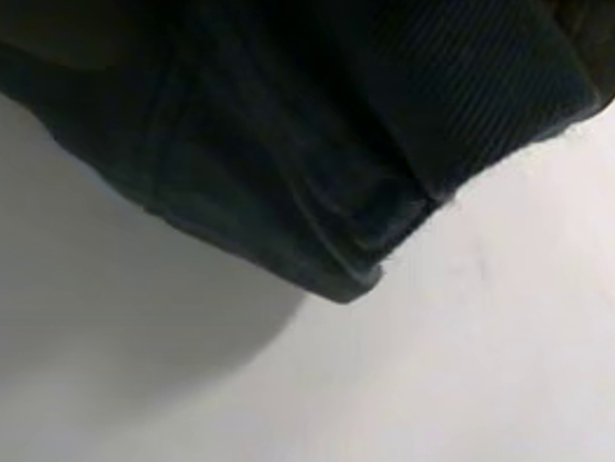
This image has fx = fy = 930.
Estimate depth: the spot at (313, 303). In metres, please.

~0.204 metres

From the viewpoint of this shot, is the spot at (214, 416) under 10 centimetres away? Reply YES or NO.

NO

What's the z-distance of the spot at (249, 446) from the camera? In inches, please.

~7.3 inches

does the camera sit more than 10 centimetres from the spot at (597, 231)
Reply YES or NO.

YES

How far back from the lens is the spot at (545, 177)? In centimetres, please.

~26.0 centimetres

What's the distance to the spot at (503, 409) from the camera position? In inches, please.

~8.8 inches

